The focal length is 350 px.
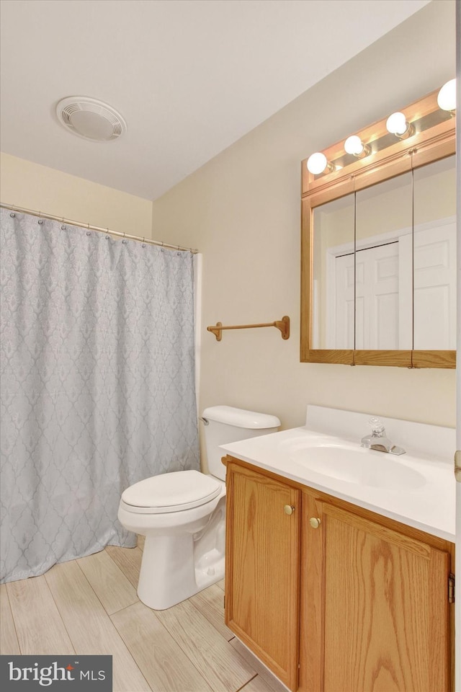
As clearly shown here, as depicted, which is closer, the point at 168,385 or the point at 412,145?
the point at 412,145

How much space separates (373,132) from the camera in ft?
4.33

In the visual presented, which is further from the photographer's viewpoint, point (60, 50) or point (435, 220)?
point (60, 50)

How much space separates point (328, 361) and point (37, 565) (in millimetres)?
1746

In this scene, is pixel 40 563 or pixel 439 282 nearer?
pixel 439 282

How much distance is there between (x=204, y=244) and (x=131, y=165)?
73 centimetres

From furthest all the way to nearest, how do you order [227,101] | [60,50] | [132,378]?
[132,378] → [227,101] → [60,50]

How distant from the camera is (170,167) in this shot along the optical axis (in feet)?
7.72

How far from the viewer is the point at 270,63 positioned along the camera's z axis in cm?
151

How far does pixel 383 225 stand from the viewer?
131 cm

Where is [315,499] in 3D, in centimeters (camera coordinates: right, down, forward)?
(23, 42, 96)

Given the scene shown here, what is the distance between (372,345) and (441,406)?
1.01 feet

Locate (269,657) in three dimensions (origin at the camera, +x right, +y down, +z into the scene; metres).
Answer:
(0.12, 0.98, 1.09)

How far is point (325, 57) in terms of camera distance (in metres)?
1.47

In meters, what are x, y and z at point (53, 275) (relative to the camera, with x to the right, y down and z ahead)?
(-0.92, -0.37, 1.81)

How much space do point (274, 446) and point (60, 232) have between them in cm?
154

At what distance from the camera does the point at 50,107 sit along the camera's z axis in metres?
1.77

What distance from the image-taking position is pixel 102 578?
5.53 feet

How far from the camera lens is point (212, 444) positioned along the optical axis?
189 cm

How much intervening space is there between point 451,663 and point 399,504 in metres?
0.30

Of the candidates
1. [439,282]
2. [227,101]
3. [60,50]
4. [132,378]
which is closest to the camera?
[439,282]

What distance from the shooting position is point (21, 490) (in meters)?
1.72

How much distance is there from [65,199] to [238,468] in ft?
7.36
